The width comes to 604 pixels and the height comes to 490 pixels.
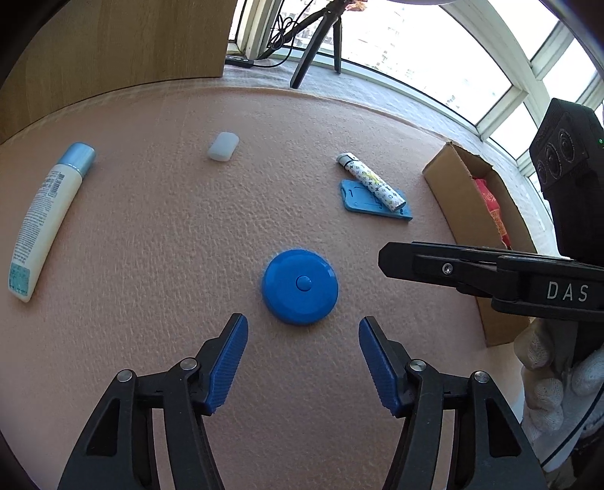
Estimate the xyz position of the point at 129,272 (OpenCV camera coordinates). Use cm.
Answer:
(-11.6, 1.0, 12.4)

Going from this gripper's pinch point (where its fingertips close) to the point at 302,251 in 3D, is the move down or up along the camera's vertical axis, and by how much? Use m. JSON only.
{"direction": "up", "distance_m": 0.039}

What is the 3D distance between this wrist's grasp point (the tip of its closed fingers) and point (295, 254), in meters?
0.043

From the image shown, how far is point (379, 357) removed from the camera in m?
0.081

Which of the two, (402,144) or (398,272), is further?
(402,144)

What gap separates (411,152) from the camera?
0.303 metres

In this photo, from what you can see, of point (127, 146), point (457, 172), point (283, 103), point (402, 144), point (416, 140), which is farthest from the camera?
point (416, 140)

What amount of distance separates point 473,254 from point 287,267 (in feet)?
0.350

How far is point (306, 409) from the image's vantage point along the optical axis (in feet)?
0.408

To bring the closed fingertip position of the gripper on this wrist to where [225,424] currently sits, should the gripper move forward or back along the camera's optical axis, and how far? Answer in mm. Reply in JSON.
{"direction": "back", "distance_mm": 24}

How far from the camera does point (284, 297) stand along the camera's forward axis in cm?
13.8

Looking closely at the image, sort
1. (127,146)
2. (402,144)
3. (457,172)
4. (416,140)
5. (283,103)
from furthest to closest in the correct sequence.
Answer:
(416,140) → (402,144) → (283,103) → (457,172) → (127,146)

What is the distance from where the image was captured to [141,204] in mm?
145

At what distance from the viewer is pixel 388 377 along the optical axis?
0.070 m

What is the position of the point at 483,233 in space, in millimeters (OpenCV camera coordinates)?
(200, -27, 201)

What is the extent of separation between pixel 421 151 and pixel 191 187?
0.345 metres

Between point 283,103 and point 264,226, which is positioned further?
point 283,103

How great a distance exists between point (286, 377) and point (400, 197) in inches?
7.40

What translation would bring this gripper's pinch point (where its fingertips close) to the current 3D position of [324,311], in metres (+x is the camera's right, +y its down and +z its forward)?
(0.013, -0.001, 0.013)

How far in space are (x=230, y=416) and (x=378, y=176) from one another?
241mm

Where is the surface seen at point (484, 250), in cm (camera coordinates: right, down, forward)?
(7.9, -0.3, 7.9)

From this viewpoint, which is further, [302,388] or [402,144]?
[402,144]

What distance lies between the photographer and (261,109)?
9.31 inches

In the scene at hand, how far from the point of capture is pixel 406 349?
163 millimetres

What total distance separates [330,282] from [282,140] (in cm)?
15.9

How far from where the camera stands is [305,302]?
5.56 inches

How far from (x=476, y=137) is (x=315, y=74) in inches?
29.15
